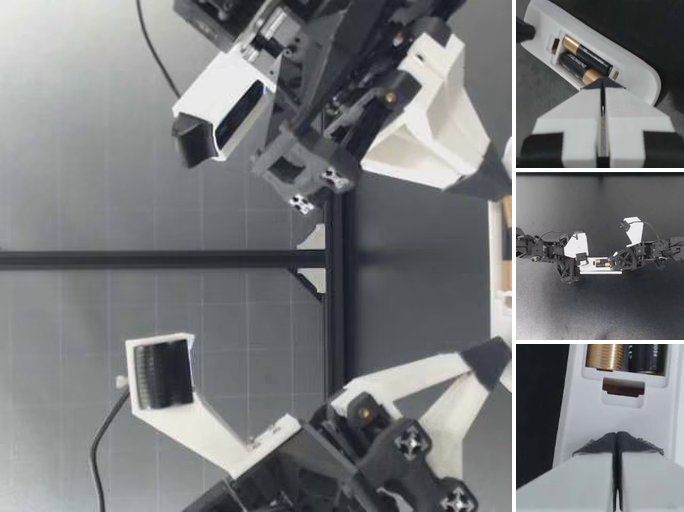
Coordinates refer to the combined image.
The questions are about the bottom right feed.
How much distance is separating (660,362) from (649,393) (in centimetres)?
1.3

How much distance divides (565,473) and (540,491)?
0.47 inches

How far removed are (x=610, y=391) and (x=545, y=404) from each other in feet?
0.11

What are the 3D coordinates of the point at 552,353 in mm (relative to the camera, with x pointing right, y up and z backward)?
(-20, 32, -199)

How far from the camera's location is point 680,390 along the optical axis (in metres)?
0.18

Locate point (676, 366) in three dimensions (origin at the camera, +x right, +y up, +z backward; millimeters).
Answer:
(30, 24, -177)

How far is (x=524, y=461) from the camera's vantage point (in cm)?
19.8

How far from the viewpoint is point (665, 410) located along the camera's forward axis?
17.4 cm

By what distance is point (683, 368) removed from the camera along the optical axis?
7.23 inches

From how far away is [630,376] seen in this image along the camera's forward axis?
6.87 inches

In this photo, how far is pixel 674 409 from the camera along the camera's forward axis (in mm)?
176

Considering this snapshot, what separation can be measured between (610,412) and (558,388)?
35 mm

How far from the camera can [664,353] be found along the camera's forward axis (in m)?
0.18

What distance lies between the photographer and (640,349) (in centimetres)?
17.6

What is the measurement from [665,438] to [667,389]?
1.9 cm

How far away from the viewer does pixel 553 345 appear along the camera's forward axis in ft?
0.65

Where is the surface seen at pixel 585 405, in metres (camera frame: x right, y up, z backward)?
(-0.005, 0.008, -0.174)
